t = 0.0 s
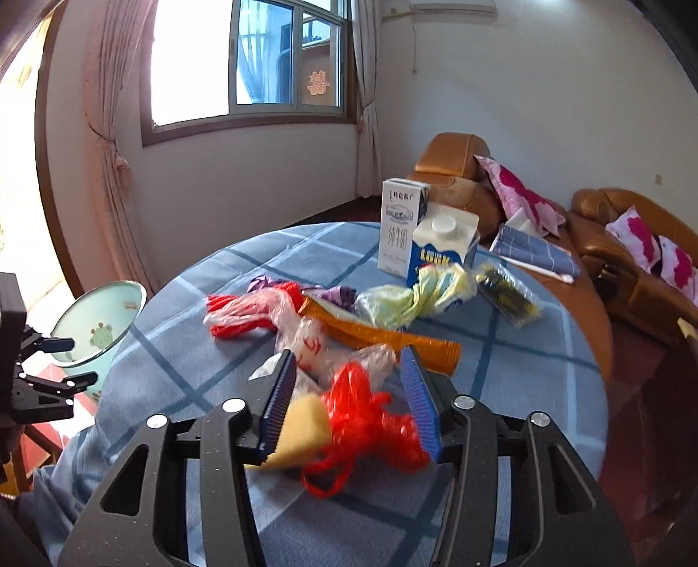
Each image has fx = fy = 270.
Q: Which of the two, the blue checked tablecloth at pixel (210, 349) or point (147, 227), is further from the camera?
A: point (147, 227)
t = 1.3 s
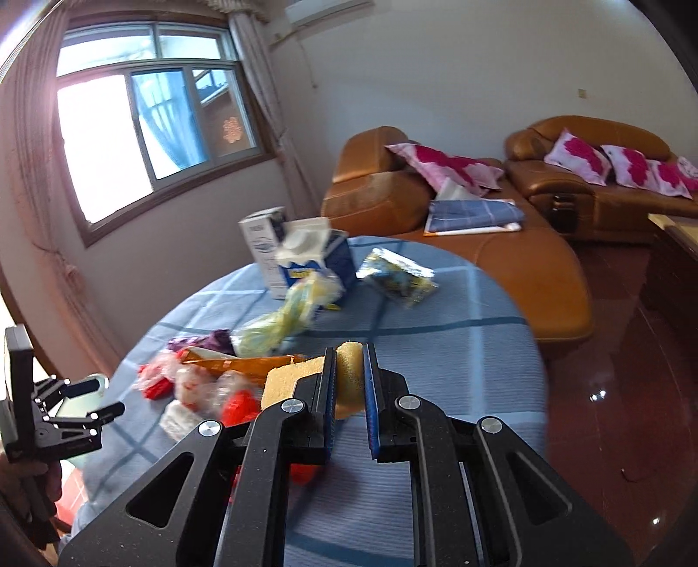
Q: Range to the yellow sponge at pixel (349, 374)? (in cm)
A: 10.7
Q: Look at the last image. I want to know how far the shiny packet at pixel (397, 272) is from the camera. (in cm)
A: 33.7
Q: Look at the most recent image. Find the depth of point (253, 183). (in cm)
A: 204.5
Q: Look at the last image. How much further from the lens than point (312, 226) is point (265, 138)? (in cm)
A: 185.5
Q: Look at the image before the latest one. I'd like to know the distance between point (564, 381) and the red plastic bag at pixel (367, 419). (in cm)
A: 22.0
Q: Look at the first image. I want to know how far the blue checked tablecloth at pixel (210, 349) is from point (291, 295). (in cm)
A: 11.2
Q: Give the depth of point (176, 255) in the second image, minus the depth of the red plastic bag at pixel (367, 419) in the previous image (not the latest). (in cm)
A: 126.4
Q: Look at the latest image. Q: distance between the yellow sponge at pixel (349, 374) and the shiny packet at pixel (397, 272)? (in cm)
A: 24.4
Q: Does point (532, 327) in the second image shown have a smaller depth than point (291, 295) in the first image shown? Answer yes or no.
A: No.
